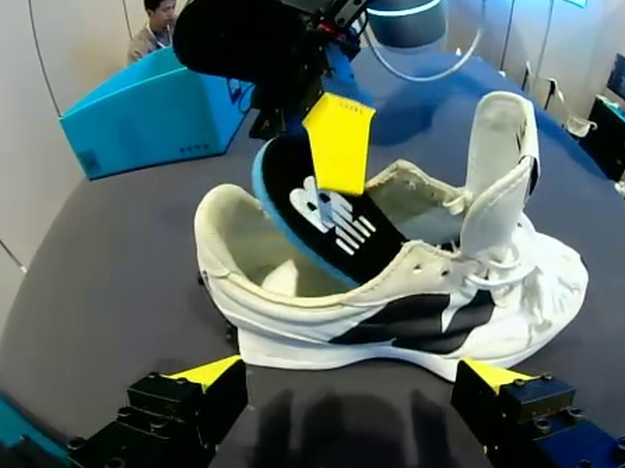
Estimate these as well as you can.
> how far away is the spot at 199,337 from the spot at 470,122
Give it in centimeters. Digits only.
49.7
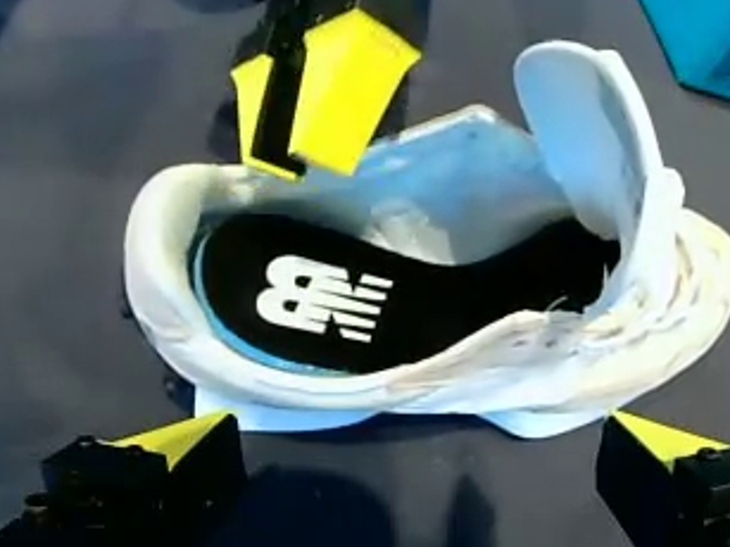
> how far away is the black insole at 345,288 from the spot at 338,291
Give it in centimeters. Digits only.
0.3
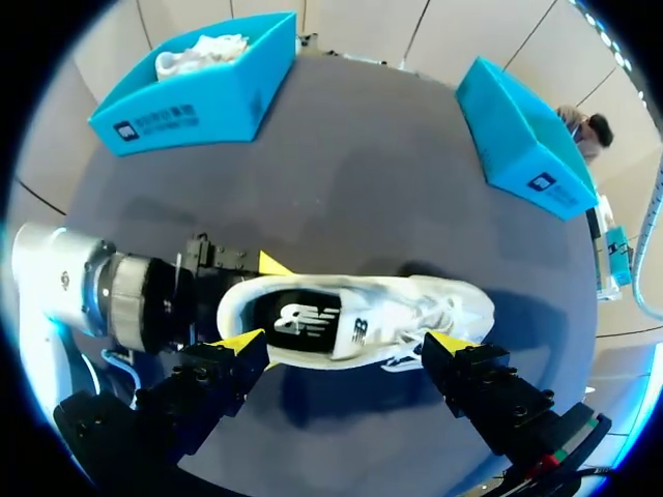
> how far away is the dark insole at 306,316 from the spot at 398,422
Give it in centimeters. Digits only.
19.6
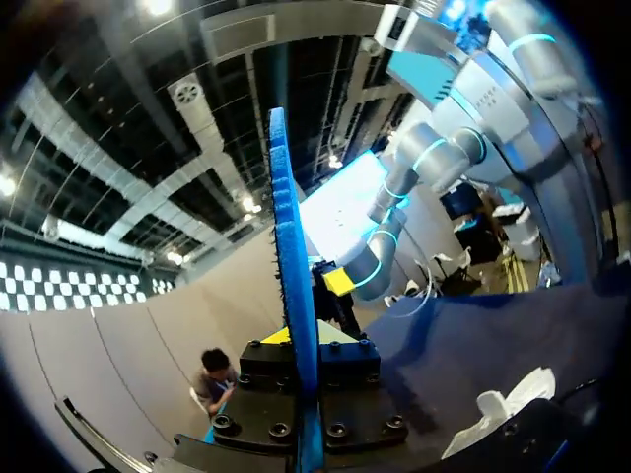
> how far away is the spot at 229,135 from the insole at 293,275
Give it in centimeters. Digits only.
505.4
